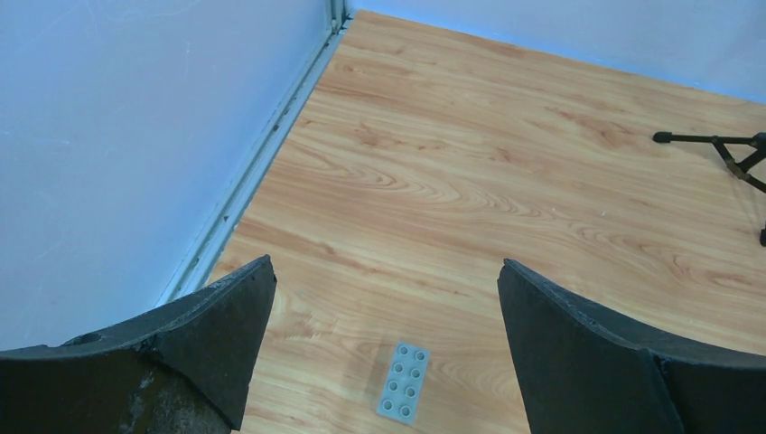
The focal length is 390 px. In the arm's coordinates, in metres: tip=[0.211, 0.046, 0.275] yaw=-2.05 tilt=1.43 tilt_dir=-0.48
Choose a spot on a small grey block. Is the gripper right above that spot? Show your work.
Small grey block: at (403, 382)
Going straight down, the gripper lands at: (375, 381)
Error right in the image ≈ 0.024 m
Error up in the image ≈ -0.007 m
Image right, in the arm's axes = (cos(yaw), sin(yaw)) = (cos(-2.05), sin(-2.05)) = (-0.461, -0.887)
Image up, in the arm's axes = (-sin(yaw), cos(yaw)) = (0.887, -0.461)
Move = error right × image right + error up × image up = 0.024 × (-0.461, -0.887) + (-0.007) × (0.887, -0.461) = (-0.017, -0.018) m
Goal = tip + move = (0.211, 0.046) + (-0.017, -0.018) = (0.194, 0.028) m
Distance to move = √((-0.017)² + (-0.018)²) = 0.025 m
Lined up (within 0.02 m)? 0.025 ≥ 0.02, so no
